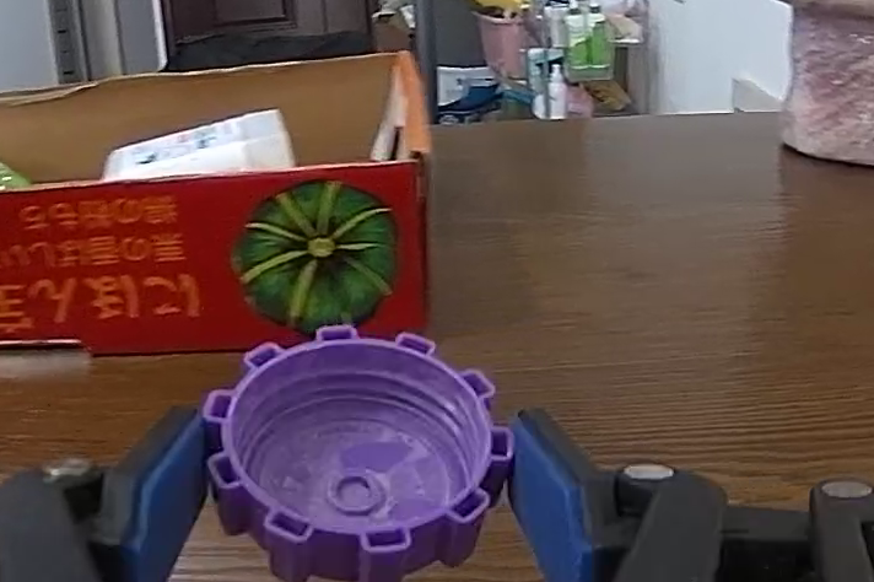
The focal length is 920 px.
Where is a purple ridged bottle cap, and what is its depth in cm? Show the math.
Pixel: (357, 464)
Edge pixels: (215, 502), (500, 422)
Size in the image = sqrt((500 - 215)**2 + (502 - 422)**2) = 296 px
Physical size ~ 4.5 cm
Distance = focal length * physical size / size in the image = 920 * 4.5 / 296 = 14.0 cm
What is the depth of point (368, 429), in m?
0.15
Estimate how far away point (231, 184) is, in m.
0.32
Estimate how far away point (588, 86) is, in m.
2.03
